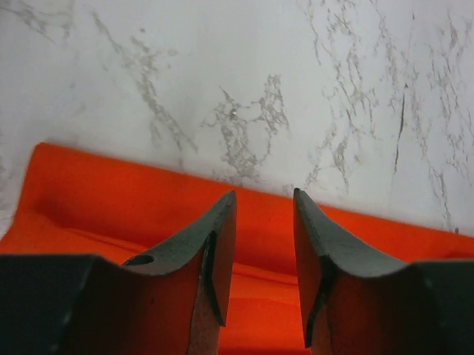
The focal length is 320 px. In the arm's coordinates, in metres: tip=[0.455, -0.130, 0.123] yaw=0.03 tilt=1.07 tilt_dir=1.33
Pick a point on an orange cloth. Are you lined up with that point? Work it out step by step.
Orange cloth: at (86, 202)
Spot straight below the gripper: (203, 200)
Offset right in the picture ≈ -0.078 m
Offset up in the picture ≈ -0.002 m
Picture right, in the arm's axes = (cos(yaw), sin(yaw)) = (cos(0.03), sin(0.03)) = (1.000, 0.030)
Picture up, in the arm's axes = (-sin(yaw), cos(yaw)) = (-0.030, 1.000)
Move = offset right × picture right + offset up × picture up = -0.078 × (1.000, 0.030) + (-0.002) × (-0.030, 1.000) = (-0.078, -0.004) m
New position = tip + move = (0.455, -0.130) + (-0.078, -0.004) = (0.377, -0.134) m
Distance to move = √((-0.078)² + (-0.004)²) = 0.078 m
Lined up (within 0.02 m)? 0.078 ≥ 0.02, so no
